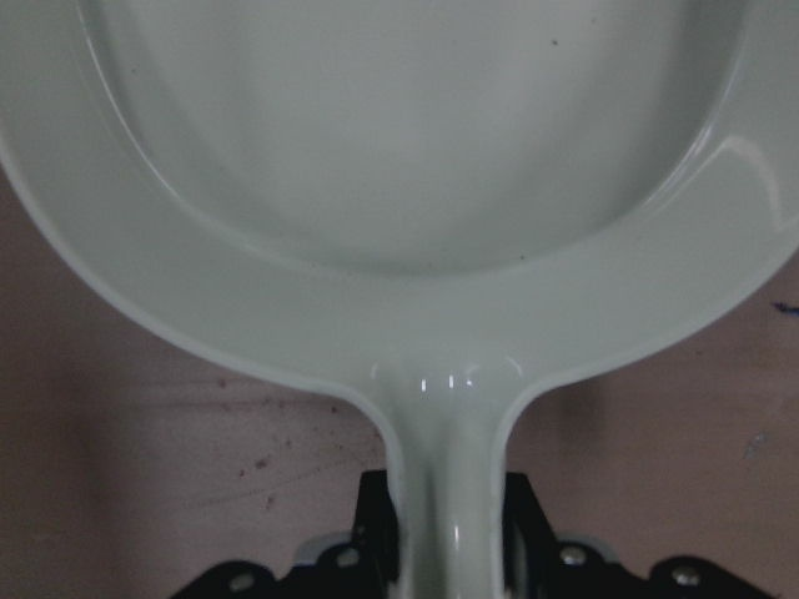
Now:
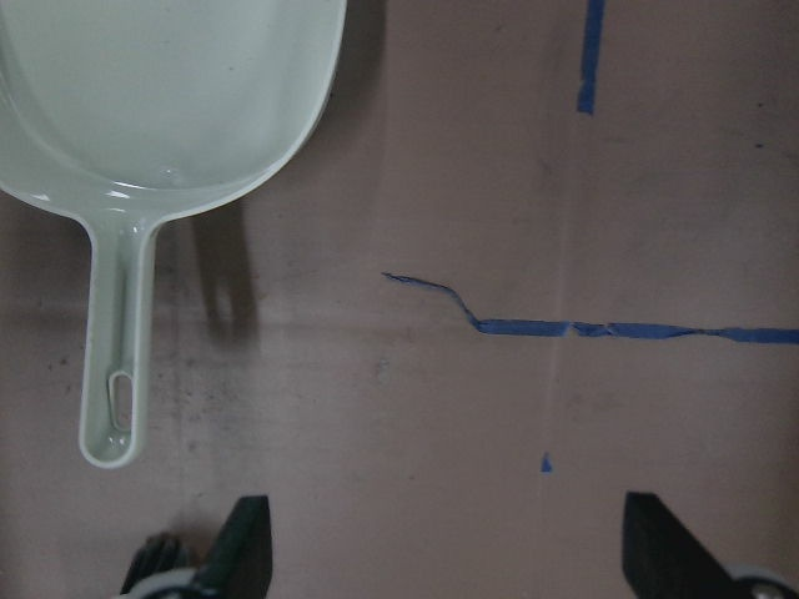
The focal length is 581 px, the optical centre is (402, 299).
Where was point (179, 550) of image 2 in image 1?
out of view
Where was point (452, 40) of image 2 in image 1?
out of view
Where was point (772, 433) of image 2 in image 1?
out of view
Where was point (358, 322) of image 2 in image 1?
[726, 383]
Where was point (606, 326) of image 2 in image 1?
out of view
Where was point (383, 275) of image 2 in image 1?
[774, 306]
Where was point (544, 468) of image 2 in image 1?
out of view
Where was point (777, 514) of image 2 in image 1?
out of view
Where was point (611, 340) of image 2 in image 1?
out of view
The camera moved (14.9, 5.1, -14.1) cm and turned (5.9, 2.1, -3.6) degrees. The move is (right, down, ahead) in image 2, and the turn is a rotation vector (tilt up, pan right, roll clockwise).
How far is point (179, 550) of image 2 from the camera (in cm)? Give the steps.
Same point in image 1: out of view, so can't triangulate
Depth by eye ≈ 40.5 cm
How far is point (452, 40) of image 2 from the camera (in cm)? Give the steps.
Same point in image 1: out of view, so can't triangulate
Depth by eye ≈ 34.2 cm
